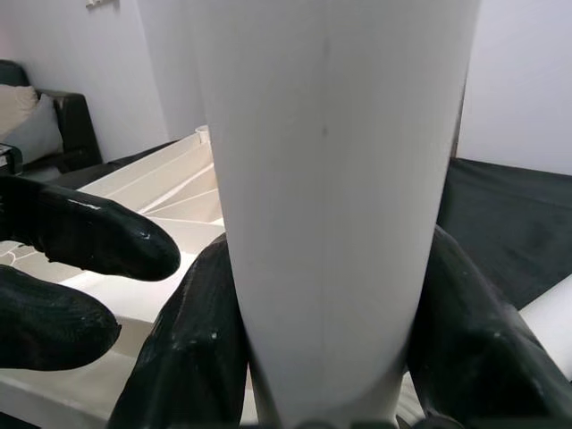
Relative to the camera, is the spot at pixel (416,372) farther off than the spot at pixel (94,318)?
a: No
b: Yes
a
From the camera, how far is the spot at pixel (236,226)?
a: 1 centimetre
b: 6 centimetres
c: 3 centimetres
b
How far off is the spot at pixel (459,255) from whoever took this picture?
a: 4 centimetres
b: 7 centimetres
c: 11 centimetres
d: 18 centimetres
b
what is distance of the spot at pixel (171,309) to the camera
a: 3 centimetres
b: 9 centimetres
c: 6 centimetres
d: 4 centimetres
c
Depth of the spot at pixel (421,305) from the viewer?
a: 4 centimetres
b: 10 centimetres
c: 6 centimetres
c
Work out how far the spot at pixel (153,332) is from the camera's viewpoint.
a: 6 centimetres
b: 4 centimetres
a
